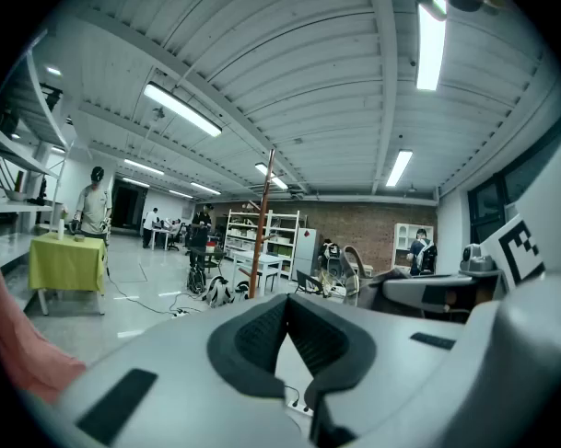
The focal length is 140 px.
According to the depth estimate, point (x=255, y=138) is 2.0 meters from the camera.
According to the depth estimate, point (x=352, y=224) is 3.5 meters from the camera.
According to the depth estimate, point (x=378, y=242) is 3.2 meters from the camera.
